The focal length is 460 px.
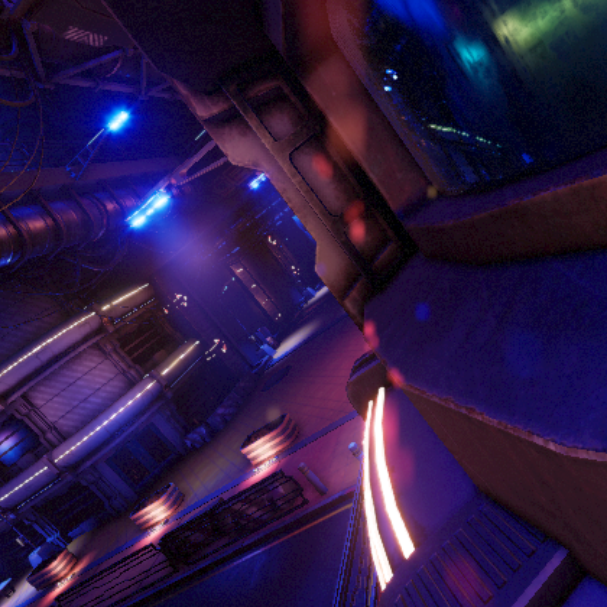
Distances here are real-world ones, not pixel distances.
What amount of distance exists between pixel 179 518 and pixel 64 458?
8497mm

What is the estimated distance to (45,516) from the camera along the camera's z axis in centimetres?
2746

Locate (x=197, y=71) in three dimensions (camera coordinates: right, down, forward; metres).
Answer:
(-0.55, -1.23, 2.51)

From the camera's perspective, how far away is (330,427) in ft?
53.2

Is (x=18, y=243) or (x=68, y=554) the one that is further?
(x=68, y=554)

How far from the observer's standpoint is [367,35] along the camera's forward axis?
1.76 metres

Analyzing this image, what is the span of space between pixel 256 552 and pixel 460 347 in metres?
13.5

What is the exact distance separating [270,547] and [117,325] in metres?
17.7

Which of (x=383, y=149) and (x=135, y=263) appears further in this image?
(x=135, y=263)

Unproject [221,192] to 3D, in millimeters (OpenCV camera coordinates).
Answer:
(-4443, -6310, 26814)

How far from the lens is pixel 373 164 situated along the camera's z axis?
2.60 metres

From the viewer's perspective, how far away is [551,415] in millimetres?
967

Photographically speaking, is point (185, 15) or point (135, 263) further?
point (135, 263)

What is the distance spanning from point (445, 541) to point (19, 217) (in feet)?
56.6

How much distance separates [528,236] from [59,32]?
12.6m

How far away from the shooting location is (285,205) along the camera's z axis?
31.2 m

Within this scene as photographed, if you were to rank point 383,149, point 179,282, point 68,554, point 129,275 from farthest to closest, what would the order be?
1. point 179,282
2. point 129,275
3. point 68,554
4. point 383,149

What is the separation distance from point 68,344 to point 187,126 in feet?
42.5

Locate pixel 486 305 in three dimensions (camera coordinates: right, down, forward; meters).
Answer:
(0.62, 0.01, 1.49)

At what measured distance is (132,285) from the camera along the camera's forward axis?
2943 cm

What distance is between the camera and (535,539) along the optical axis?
1.43 m

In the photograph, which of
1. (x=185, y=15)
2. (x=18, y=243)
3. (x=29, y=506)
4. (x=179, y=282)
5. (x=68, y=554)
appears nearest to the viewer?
(x=185, y=15)

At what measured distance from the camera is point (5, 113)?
87.4ft
